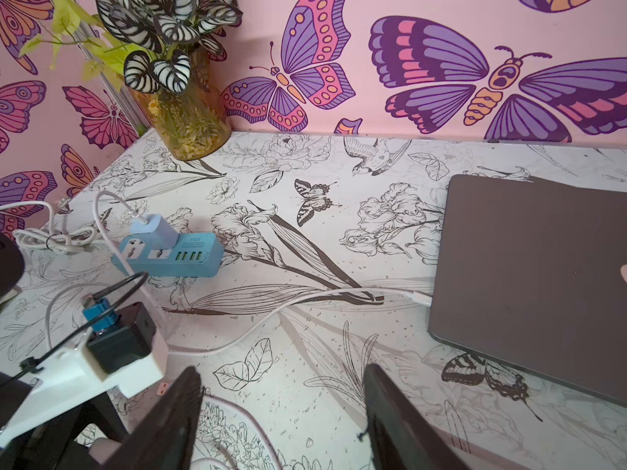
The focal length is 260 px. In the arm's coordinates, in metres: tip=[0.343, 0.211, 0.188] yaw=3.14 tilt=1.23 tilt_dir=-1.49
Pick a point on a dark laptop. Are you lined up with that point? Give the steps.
Dark laptop: at (549, 288)
Going straight down, the gripper lands at: (332, 448)
Offset right in the image ≈ 0.213 m
Offset up in the image ≈ 0.104 m
Image right, in the arm's axes = (cos(yaw), sin(yaw)) = (cos(3.14), sin(3.14)) = (-1.000, 0.002)
Image up, in the arm's axes = (-sin(yaw), cos(yaw)) = (-0.002, -1.000)
Move = offset right × image right + offset up × image up = 0.213 × (-1.000, 0.002) + 0.104 × (-0.002, -1.000) = (-0.213, -0.104) m
Target = tip + move = (0.343, 0.211) + (-0.213, -0.104) = (0.130, 0.107) m
Distance to move = √((-0.213)² + (-0.104)²) = 0.237 m
Lined up (within 0.02 m)? 0.237 ≥ 0.02, so no
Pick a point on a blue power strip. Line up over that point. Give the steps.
Blue power strip: at (191, 258)
Going straight down, the gripper lands at: (332, 448)
Offset right in the image ≈ -0.155 m
Offset up in the image ≈ 0.185 m
Image right, in the arm's axes = (cos(yaw), sin(yaw)) = (cos(3.14), sin(3.14)) = (-1.000, 0.002)
Image up, in the arm's axes = (-sin(yaw), cos(yaw)) = (-0.002, -1.000)
Move = offset right × image right + offset up × image up = -0.155 × (-1.000, 0.002) + 0.185 × (-0.002, -1.000) = (0.155, -0.185) m
Target = tip + move = (0.343, 0.211) + (0.155, -0.185) = (0.498, 0.026) m
Distance to move = √(0.155² + (-0.185)²) = 0.241 m
Lined up already (within 0.02 m)? 0.241 ≥ 0.02, so no
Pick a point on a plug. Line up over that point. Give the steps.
Plug: at (155, 232)
Going straight down, the gripper lands at: (332, 448)
Offset right in the image ≈ -0.191 m
Offset up in the image ≈ 0.203 m
Image right, in the arm's axes = (cos(yaw), sin(yaw)) = (cos(3.14), sin(3.14)) = (-1.000, 0.002)
Image up, in the arm's axes = (-sin(yaw), cos(yaw)) = (-0.002, -1.000)
Move = offset right × image right + offset up × image up = -0.191 × (-1.000, 0.002) + 0.203 × (-0.002, -1.000) = (0.191, -0.203) m
Target = tip + move = (0.343, 0.211) + (0.191, -0.203) = (0.534, 0.008) m
Distance to move = √(0.191² + (-0.203)²) = 0.279 m
Lined up already (within 0.02 m)? 0.279 ≥ 0.02, so no
